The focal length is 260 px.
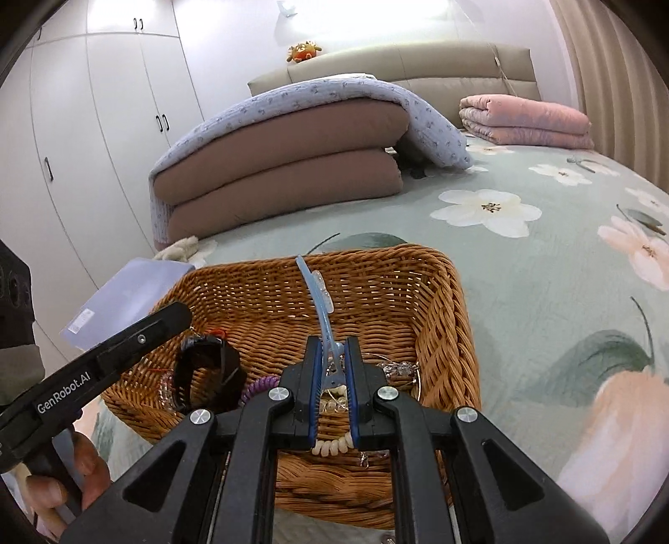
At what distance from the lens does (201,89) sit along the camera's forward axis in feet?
4.591

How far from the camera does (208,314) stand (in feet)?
0.917

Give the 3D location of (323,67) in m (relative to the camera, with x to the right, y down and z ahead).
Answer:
(-0.059, -1.254, 1.140)

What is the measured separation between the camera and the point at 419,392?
0.460 feet

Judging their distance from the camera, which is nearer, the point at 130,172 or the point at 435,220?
the point at 435,220

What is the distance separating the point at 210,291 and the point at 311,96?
0.420 meters

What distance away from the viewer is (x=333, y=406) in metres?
0.146

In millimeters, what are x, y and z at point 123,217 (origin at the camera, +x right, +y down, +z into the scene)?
(-1070, -312, 955)

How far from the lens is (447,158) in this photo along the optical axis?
0.496 meters

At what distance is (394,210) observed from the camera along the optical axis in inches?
16.98

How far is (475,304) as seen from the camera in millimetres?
213

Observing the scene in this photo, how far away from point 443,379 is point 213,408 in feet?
0.498

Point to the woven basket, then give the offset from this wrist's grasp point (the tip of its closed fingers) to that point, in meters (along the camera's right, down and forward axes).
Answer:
(452, 318), offset (0.065, -0.015, 0.002)

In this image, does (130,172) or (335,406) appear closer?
(335,406)

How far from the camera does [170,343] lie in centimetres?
23.2

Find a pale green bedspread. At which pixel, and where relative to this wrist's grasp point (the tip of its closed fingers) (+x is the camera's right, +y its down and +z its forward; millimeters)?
[523,293], offset (185, -22, 73)

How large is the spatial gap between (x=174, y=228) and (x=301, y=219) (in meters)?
0.370

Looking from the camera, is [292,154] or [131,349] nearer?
[131,349]

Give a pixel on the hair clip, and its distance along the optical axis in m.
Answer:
(320, 301), 0.129 m

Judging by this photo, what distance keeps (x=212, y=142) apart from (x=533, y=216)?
64.8cm
